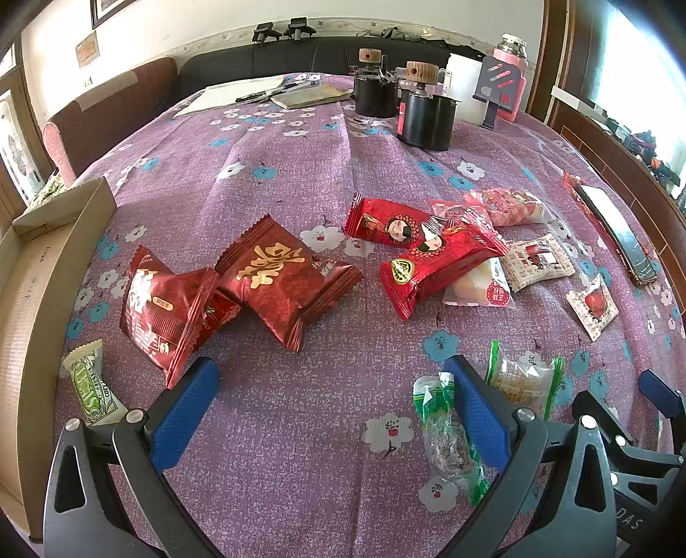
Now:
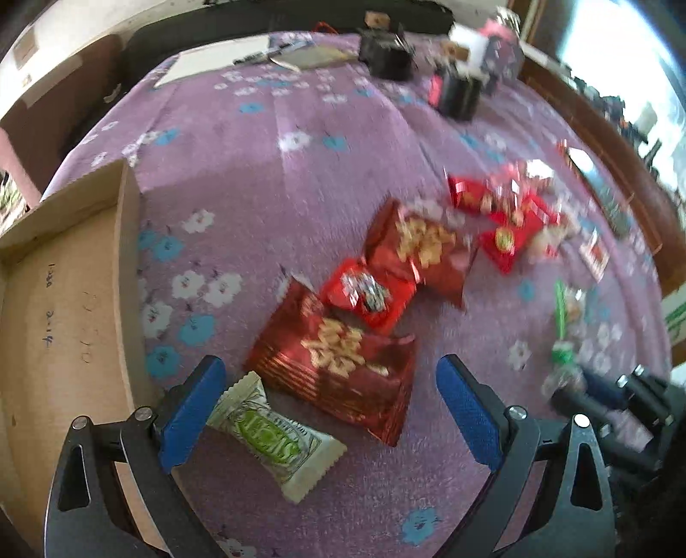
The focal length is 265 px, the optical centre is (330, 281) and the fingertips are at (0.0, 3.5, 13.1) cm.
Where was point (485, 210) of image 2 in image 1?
[396, 237]
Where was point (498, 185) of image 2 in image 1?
[440, 212]
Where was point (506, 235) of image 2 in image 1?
[404, 264]
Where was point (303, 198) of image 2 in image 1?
[204, 219]
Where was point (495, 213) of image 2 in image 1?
[412, 241]
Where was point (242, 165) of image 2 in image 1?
[184, 191]
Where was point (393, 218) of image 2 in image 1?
[257, 240]
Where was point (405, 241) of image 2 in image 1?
[253, 264]
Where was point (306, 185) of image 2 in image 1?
[213, 208]
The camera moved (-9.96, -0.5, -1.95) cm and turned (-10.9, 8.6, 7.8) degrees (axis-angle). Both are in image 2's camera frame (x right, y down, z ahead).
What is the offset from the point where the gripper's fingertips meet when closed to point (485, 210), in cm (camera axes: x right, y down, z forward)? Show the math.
Same point in image 1: (396, 237)
Lens distortion: too large to triangulate
Depth by eye ≈ 15.9 cm
Right of the camera ≈ 11.0 cm
Down from the camera ≈ -5.0 cm
From the fingertips = (right, down, depth) − fingertips = (11.0, -5.0, 15.9) − (0.0, 3.5, 13.1) = (11.0, -8.5, 2.8) cm
Between the fingers? no
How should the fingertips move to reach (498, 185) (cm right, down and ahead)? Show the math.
Same point in image 1: (440, 212)
Lens distortion: too large to triangulate
Depth by eye ≈ 18.0 cm
Right of the camera ≈ 14.2 cm
Down from the camera ≈ -8.2 cm
From the fingertips = (right, down, depth) − fingertips = (14.2, -8.2, 18.0) − (0.0, 3.5, 13.1) = (14.2, -11.7, 4.9) cm
Between the fingers? no
